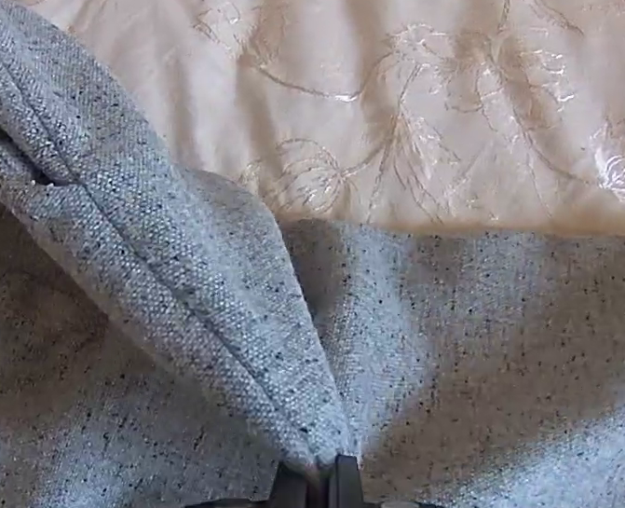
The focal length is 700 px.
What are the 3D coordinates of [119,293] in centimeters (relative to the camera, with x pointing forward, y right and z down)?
(14.9, -4.3, 0.8)

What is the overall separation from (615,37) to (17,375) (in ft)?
1.129

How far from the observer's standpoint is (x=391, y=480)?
0.728 ft

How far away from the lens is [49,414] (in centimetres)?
22.0

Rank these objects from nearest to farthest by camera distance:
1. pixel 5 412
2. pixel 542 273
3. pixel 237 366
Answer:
pixel 237 366
pixel 5 412
pixel 542 273

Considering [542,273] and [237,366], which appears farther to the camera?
[542,273]

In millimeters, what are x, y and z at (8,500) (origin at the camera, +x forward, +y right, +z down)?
(206, -103, 81)

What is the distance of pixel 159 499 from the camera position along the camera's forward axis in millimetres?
215

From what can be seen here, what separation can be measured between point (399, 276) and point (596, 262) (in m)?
0.086

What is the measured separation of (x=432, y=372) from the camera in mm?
244

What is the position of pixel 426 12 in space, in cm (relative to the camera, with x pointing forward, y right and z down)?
(34.4, 5.9, -12.7)

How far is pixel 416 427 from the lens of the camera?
0.233m

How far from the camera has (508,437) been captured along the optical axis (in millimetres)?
231

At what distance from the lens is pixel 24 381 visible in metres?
0.226

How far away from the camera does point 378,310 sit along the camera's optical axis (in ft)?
0.826

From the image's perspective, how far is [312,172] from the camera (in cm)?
29.8

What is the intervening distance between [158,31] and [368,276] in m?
0.163

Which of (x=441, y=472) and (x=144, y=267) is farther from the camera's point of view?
(x=441, y=472)

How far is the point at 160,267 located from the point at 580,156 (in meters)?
0.239

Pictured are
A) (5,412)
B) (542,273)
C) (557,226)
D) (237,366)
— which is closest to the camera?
(237,366)

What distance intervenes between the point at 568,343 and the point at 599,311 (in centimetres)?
2.1

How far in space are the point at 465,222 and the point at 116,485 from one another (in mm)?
181
